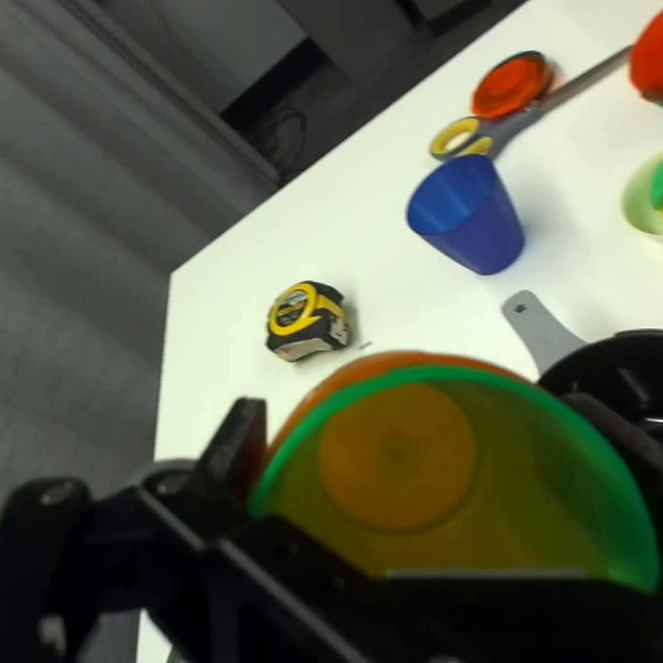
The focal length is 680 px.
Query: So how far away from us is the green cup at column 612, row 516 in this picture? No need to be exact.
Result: approximately 14 centimetres
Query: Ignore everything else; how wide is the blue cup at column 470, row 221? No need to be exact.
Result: approximately 7 centimetres
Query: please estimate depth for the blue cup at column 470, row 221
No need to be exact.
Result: approximately 51 centimetres
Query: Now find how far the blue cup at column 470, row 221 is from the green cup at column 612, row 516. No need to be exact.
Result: approximately 40 centimetres
